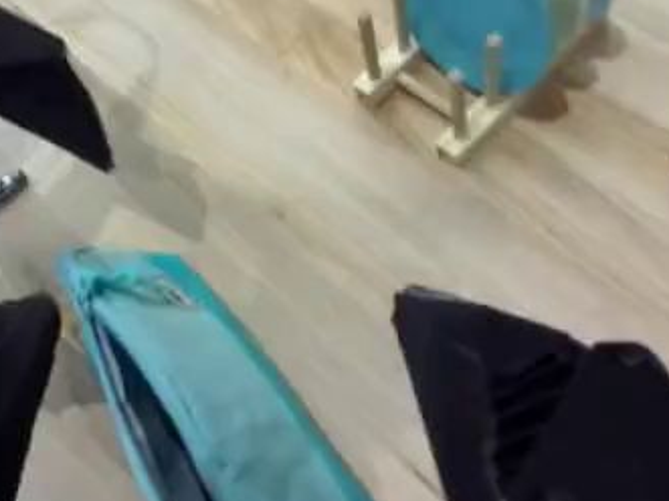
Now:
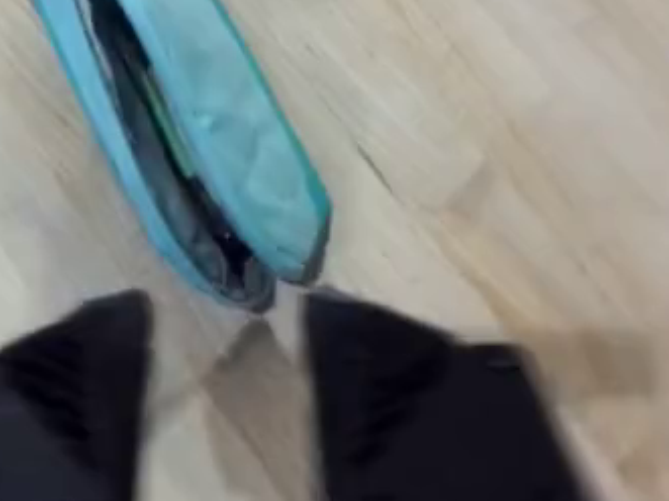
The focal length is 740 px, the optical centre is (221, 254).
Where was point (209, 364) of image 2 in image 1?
out of view
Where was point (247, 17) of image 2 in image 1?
[280, 345]
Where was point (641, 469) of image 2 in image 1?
out of view
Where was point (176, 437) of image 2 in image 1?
out of view
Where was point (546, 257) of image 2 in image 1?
out of view
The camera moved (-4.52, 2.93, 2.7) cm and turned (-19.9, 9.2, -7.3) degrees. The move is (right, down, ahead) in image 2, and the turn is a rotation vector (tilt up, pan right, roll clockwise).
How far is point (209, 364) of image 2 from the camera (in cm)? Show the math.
In image 1: out of view, so can't triangulate
Depth by eye ≈ 37.6 cm
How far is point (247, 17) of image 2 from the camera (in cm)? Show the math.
In image 1: (280, 345)
Lens distortion: small
Corrected for the turn = (280, 345) rotated by (19.9, -9.2, 7.3) degrees = (165, 84)
Parallax in x = 165 - 247 = -82 px
Pixels from centre = 165 - 221 = -56 px
Depth = (focal length · move right - pixels from centre · move ahead) / parallax = (740 · (-4.52) - (-56) · 2.7) / (-82) = (-3344.8 - (-151.2)) / (-82) = -3193.6 / (-82) = 38.9 cm
